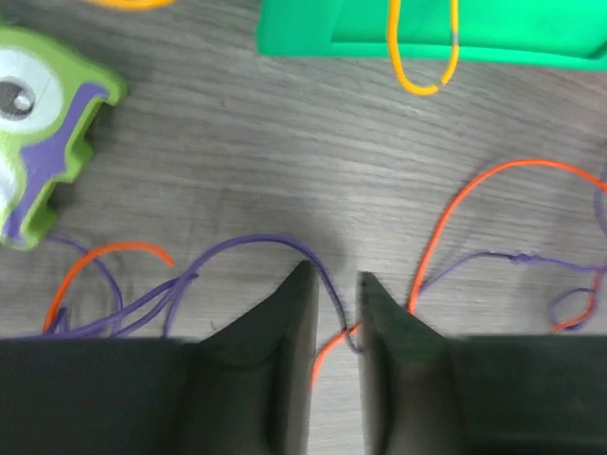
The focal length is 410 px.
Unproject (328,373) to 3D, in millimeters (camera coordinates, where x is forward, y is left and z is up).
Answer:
(178, -11, -64)

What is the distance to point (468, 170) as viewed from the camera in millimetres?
161

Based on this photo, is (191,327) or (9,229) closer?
(9,229)

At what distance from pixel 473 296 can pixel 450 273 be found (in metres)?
0.022

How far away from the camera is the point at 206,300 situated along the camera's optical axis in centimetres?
14.8

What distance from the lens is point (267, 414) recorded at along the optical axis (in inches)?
2.80

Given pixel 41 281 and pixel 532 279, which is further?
pixel 532 279

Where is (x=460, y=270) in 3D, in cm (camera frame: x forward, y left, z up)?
(18.0, -7.1, -2.0)

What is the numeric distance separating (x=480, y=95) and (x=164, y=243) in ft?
0.411

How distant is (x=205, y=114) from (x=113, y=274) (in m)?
0.058

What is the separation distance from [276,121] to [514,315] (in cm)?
15.9

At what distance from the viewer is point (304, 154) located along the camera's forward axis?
5.46 inches

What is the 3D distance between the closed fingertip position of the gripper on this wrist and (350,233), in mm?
19

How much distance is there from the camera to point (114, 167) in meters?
0.124

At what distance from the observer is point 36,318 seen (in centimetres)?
13.3

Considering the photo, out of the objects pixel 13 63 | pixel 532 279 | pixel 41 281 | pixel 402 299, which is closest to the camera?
pixel 13 63

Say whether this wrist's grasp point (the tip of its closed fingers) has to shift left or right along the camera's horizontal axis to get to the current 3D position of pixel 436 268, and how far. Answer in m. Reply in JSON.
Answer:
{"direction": "right", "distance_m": 0.047}

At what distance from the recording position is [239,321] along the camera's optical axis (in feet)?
0.312

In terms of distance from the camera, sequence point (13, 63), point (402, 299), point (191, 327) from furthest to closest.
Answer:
point (402, 299) > point (191, 327) > point (13, 63)

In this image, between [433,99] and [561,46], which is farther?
[433,99]

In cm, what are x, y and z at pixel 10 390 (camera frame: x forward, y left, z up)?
(3.4, 2.3, -1.3)

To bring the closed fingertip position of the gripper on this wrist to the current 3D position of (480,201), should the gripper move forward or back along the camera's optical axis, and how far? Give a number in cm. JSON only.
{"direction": "forward", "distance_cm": 2.0}

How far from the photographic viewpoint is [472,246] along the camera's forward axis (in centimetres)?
17.7

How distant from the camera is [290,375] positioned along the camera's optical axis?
10.0 centimetres

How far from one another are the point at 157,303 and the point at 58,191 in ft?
0.151

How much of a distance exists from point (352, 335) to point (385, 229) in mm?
49

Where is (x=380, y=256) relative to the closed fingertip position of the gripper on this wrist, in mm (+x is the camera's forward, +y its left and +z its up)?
(15, -20, 7)
